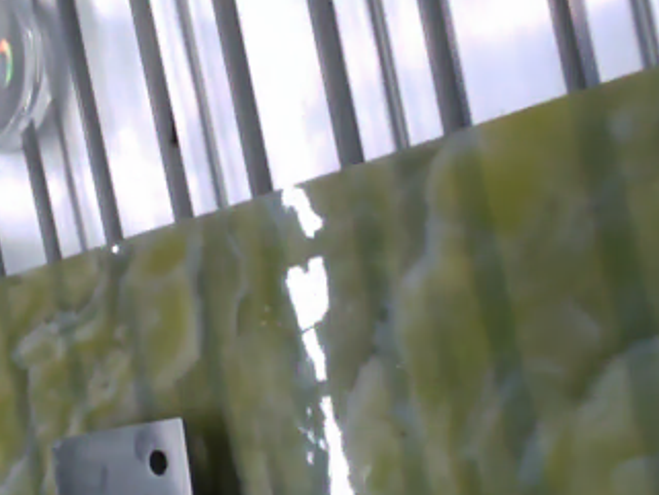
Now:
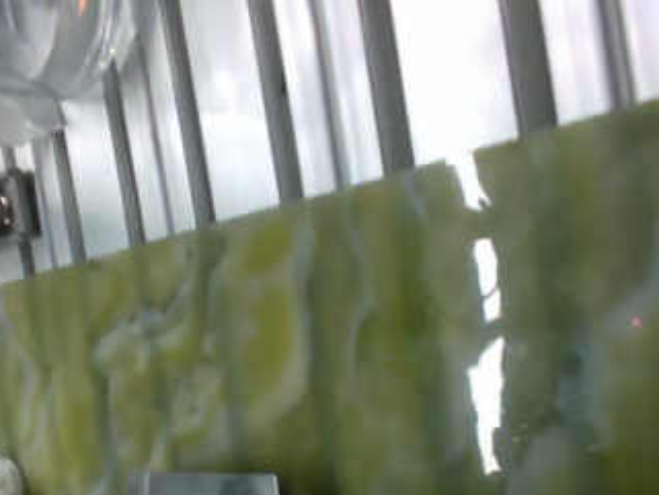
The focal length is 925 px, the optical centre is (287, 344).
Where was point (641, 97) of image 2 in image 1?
[412, 144]
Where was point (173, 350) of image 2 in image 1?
[88, 340]
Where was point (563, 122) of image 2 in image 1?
[367, 159]
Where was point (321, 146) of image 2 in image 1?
[205, 180]
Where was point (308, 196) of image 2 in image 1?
[197, 215]
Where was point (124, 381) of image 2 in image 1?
[43, 371]
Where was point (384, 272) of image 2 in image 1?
[255, 265]
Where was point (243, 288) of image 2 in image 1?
[146, 287]
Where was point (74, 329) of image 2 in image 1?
out of view
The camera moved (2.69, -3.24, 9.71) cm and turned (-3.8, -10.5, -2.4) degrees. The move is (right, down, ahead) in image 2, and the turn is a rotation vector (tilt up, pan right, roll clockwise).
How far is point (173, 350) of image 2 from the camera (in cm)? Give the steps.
In image 1: (88, 340)
Lens distortion: small
Corrected for the turn = (88, 340) rotated by (3.8, 10.5, 2.4) degrees = (262, 274)
Shift in x = 262 - 173 = 89 px
Pixels from centre = 262 - 287 = -25 px
Depth = (focal length · move right - pixels from centre · move ahead) / shift = (925 · 2.69 - (-25) · 9.71) / 89 = (2488.25 - (-242.75)) / 89 = 2731 / 89 = 30.7 cm
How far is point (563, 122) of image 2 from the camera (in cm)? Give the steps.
In image 1: (367, 159)
Lens distortion: small
Corrected for the turn = (367, 159) rotated by (3.8, 10.5, 2.4) degrees = (555, 94)
Shift in y = 94 - 122 = -28 px
Pixels from centre = 94 - 344 = -250 px
Depth = (focal length · move down - pixels from centre · move ahead) / shift = (925 · (-3.24) - (-250) · 9.71) / (-28) = (-2997 - (-2427.5)) / (-28) = -569.5 / (-28) = 20.3 cm
